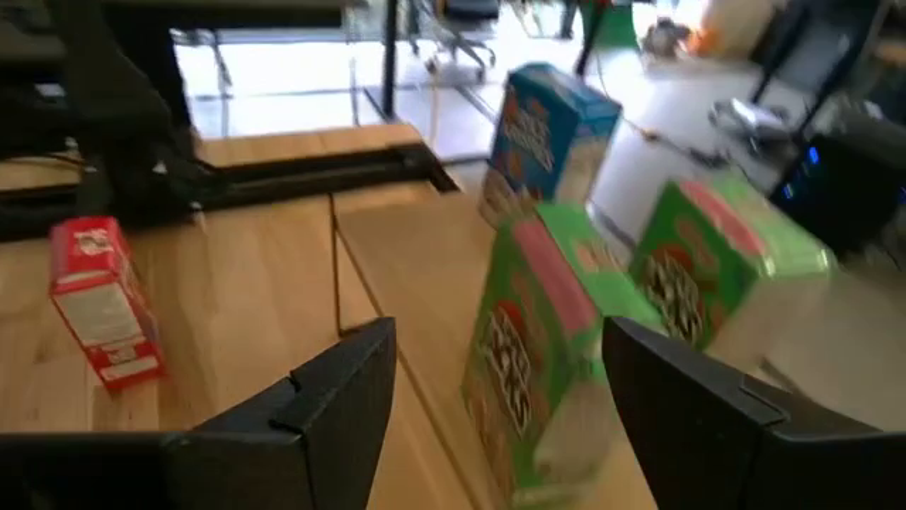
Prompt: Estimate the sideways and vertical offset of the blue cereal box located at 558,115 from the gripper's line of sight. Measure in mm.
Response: 50 millimeters to the right, then 37 millimeters up

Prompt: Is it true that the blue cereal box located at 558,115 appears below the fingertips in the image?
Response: no

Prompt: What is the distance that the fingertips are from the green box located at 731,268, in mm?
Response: 136 millimeters

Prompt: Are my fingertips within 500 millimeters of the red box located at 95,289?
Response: yes

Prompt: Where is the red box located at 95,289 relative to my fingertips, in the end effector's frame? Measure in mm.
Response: 264 millimeters to the left, then 76 millimeters down, then 188 millimeters forward

